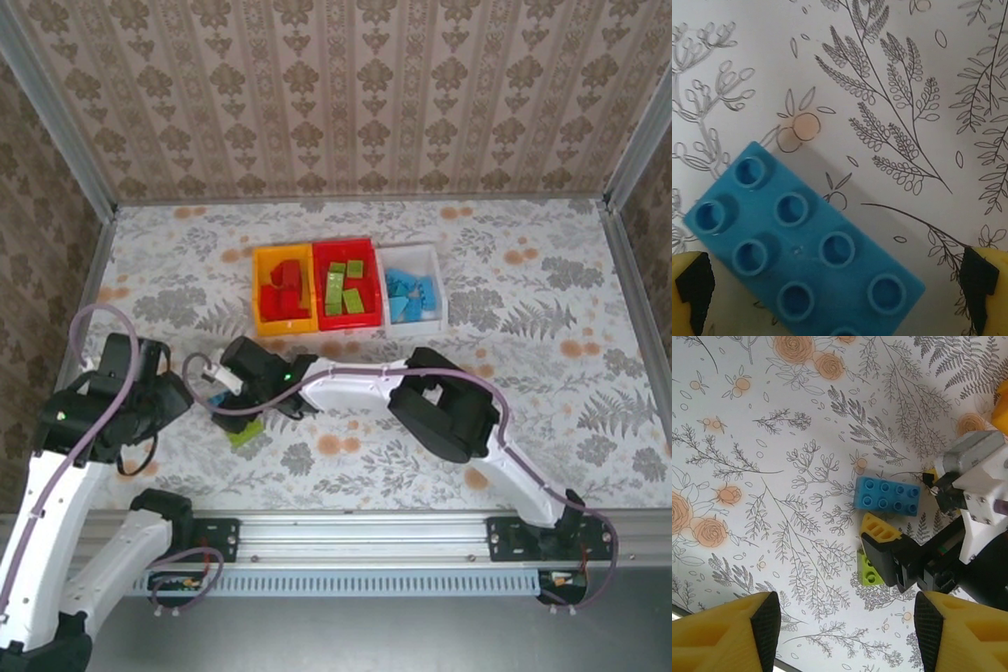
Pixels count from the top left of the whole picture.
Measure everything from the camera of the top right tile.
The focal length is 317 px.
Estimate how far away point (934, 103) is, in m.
0.114
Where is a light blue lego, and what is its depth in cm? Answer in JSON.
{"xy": [802, 261], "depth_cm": 8.4}
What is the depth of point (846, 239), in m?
0.081
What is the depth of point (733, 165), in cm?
9.1
